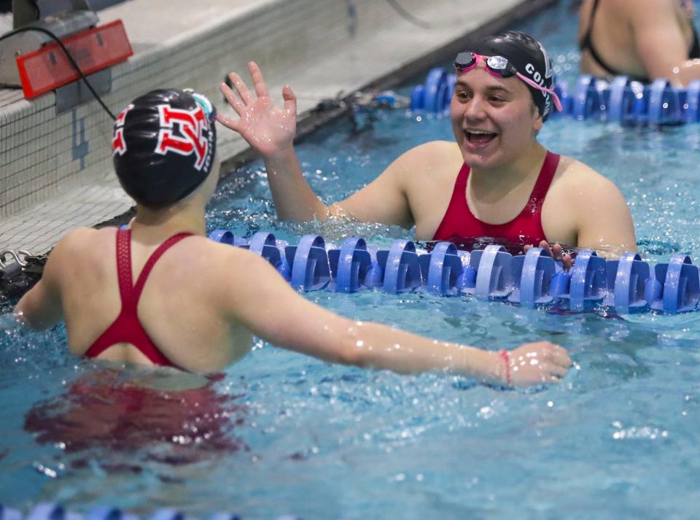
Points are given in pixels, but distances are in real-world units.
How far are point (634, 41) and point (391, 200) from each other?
5075 millimetres

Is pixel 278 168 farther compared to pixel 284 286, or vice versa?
pixel 278 168

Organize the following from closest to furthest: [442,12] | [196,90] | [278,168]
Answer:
1. [278,168]
2. [196,90]
3. [442,12]

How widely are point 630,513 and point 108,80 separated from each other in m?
7.33

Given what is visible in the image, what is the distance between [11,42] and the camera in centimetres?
1167

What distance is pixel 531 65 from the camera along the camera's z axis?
340 inches

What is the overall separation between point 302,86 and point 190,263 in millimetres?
10282

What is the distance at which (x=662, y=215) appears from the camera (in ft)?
36.7

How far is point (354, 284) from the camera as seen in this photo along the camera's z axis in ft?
29.7

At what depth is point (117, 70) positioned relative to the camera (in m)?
12.9

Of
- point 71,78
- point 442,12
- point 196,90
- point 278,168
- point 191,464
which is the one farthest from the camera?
point 442,12

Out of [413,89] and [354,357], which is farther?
[413,89]

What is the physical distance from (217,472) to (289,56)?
1134cm

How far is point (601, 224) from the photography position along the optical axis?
8562 mm

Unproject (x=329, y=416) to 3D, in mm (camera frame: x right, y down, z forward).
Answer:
(-62, 467, 6676)

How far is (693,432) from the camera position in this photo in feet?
22.1

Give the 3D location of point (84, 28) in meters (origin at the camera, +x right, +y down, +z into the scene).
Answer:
(-1.45, -1.27, 12.21)

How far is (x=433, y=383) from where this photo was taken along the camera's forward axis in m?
6.63

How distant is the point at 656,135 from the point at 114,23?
3.49 metres

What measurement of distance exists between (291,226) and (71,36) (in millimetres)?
2891

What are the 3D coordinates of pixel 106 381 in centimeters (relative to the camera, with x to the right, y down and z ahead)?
(-69, 35, 633)

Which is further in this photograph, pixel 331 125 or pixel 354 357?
pixel 331 125

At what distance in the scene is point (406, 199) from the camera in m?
9.61
